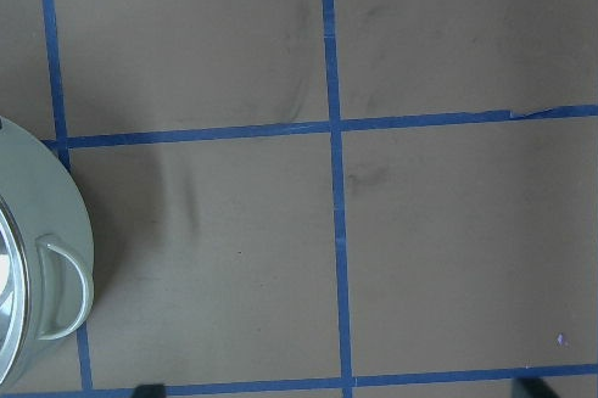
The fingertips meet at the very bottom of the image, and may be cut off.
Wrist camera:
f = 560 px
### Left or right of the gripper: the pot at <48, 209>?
left

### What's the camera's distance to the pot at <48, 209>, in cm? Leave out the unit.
43.2

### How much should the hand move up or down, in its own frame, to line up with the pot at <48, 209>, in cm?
up 1.3

